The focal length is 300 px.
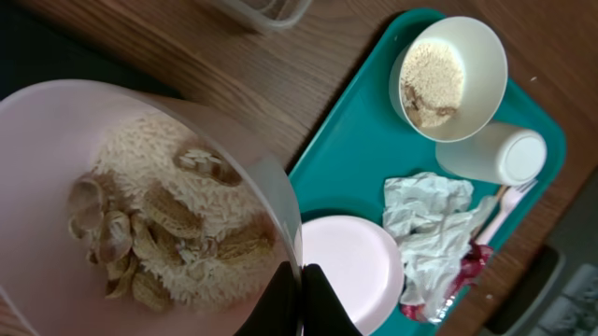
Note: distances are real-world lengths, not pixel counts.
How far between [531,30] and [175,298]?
452 mm

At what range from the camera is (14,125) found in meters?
0.085

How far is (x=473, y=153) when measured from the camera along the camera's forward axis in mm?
310

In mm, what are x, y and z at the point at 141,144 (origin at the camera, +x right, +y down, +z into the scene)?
(-56, -9, 106)

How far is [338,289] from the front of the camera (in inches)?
15.06

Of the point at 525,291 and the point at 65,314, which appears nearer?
the point at 65,314

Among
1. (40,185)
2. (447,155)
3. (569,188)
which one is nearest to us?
(40,185)

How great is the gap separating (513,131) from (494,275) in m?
0.258

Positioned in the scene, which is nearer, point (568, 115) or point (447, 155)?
point (447, 155)

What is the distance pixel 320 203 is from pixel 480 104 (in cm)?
20.5

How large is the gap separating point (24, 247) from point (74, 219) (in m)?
0.016

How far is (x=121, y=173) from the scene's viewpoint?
0.359 ft

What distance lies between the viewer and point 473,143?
0.311m

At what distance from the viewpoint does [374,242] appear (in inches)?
14.42

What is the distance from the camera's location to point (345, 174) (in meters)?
0.347

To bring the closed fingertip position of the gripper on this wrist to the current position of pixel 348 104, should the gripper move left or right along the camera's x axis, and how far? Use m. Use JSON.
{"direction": "right", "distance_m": 0.052}

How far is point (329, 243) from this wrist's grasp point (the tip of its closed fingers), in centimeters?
27.2

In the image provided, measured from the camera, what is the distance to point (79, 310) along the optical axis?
0.353 feet

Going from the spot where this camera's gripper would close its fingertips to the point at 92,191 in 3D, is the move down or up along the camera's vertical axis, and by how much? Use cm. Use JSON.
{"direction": "up", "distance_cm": 2.5}

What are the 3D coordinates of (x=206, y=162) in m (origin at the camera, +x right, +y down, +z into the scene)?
(-0.033, -0.002, 0.108)

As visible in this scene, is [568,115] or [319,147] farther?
[568,115]

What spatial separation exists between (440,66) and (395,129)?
0.081m

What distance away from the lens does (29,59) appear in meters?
0.259

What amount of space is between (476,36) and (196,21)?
0.271 meters

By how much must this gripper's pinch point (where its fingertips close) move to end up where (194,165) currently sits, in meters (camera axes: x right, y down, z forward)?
(-0.036, -0.035, 0.012)

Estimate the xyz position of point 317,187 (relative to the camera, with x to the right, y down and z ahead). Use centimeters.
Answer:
(1.9, 2.1, 34.3)

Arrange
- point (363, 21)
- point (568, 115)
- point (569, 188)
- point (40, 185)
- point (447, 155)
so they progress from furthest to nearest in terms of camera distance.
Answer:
point (569, 188) > point (568, 115) > point (447, 155) > point (363, 21) > point (40, 185)
